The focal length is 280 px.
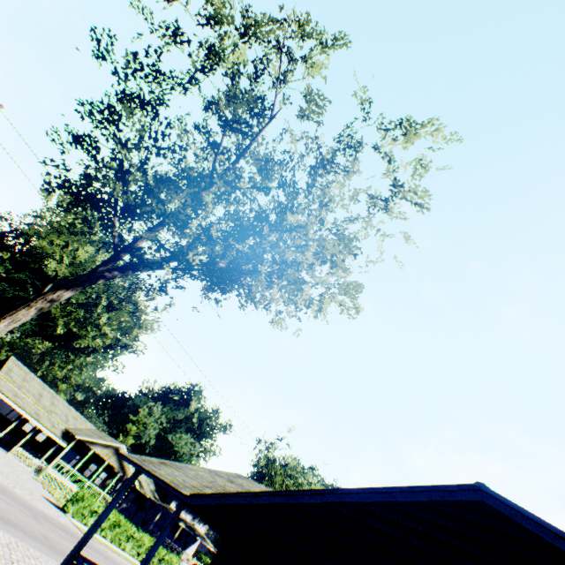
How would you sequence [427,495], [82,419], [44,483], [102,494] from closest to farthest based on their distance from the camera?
[427,495]
[44,483]
[102,494]
[82,419]

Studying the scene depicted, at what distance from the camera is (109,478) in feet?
130

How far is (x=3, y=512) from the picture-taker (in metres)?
15.0

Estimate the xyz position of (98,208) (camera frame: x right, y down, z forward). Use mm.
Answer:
(-5645, -2261, 8664)

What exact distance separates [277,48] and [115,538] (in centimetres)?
3948

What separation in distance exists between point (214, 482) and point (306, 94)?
15.5 metres

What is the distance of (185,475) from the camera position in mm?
9617

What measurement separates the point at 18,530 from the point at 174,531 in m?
44.9

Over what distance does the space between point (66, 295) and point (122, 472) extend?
3935 centimetres

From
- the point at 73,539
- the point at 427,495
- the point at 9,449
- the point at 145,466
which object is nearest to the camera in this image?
the point at 427,495

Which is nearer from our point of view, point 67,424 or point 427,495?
point 427,495

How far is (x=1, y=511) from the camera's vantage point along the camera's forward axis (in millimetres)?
14844

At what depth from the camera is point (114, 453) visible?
1416 inches

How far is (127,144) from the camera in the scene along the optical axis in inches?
322

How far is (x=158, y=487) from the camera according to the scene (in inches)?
1960

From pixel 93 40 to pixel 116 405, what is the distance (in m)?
80.6

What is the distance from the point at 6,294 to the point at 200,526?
53.7 m

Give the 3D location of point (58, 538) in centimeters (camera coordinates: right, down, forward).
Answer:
(-1391, 1589, 1756)

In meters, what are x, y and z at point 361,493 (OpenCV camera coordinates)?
(1.57, 4.20, 5.61)

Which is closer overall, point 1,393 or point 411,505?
point 411,505

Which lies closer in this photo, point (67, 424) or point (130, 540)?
point (130, 540)

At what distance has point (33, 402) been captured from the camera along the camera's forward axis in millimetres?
33562

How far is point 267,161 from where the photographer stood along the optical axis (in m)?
8.48
